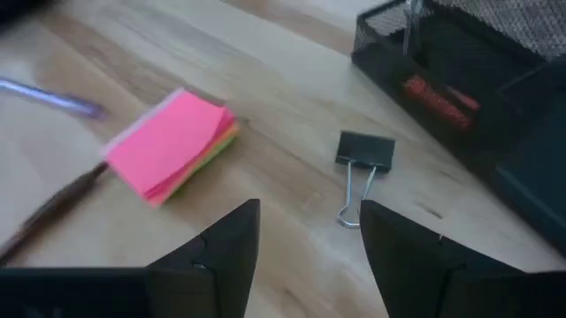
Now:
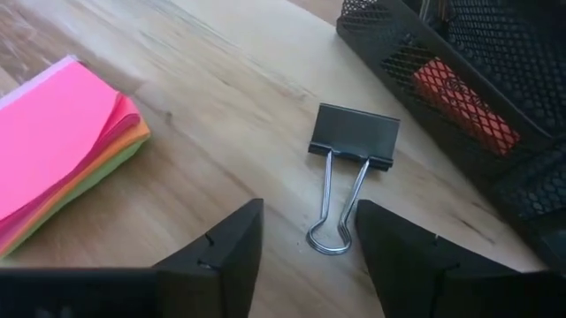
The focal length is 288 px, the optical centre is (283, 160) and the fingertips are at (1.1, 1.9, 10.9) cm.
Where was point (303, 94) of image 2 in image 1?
[332, 103]
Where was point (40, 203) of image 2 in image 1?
[179, 175]
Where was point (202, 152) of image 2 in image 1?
[271, 141]
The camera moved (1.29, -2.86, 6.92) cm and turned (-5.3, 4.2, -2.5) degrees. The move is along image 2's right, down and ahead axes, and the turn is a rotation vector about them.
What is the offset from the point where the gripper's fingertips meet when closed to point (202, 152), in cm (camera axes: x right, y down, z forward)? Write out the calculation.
In image 1: (271, 141)
Lens distortion: small
Corrected for the turn = (271, 141) rotated by (5.3, -4.2, 2.5) degrees = (251, 113)
Parallax in x = 251 - 202 = 49 px
Pixels from centre = 251 - 283 = -32 px
Depth = (focal length · move right - pixels from centre · move ahead) / parallax = (288 · 1.29 - (-32) · 6.92) / 49 = (371.52 - (-221.44)) / 49 = 592.96 / 49 = 12.1 cm
Right of the camera = (x - centre x) · depth / focal length = (202 - 283) · 12.1 / 288 = -3.4 cm
Down from the camera = (y - centre y) · depth / focal length = (152 - 160) · 12.1 / 288 = -0.3 cm
From the fingertips = (right, down, depth) - fingertips = (-3.4, -0.3, 12.1) - (1.1, 1.9, 10.9) = (-4.5, -2.2, 1.2) cm
Between the fingers? no
